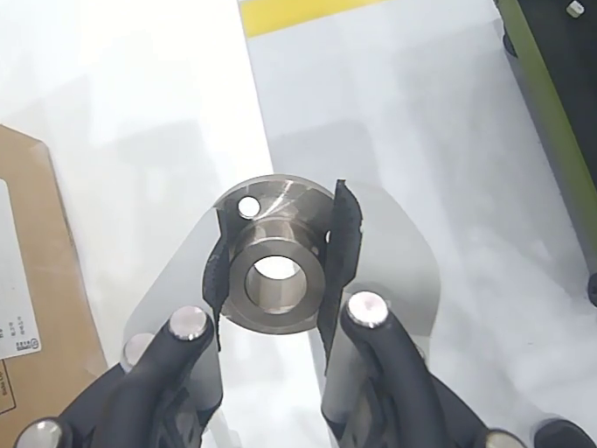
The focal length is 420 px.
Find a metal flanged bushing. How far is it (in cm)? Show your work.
Location: (276, 214)
Edges: (263, 332), (278, 175)
Apparent size = √((278 − 263)² + (332 − 175)²) = 158 px
Actual size ≈ 5.0 cm
Distance from the camera = focal length × actual size / apparent size = 420 × 5.0 / 158 = 13.3 cm
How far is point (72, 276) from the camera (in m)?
0.345
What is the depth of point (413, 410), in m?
0.070
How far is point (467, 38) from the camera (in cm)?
91.1
